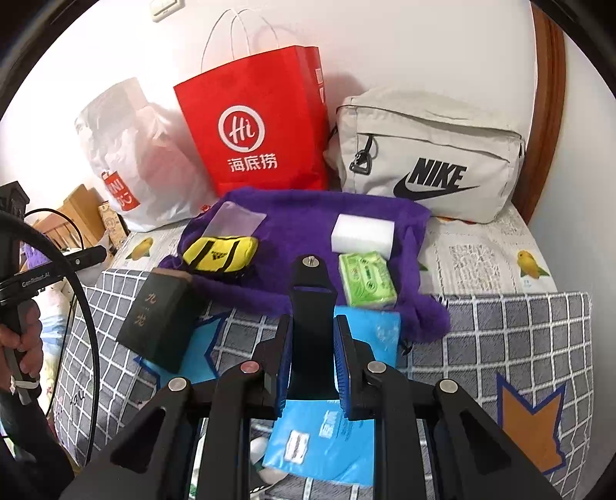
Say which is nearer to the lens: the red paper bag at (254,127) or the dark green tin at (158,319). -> The dark green tin, I think.
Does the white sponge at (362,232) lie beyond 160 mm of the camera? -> yes
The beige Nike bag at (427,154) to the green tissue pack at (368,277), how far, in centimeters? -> My estimate is 20.8 cm.
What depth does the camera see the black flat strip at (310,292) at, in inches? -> Maybe 4.9 in.
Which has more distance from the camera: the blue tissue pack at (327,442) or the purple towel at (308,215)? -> The purple towel, by depth.
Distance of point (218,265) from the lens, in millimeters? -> That's 303 mm.
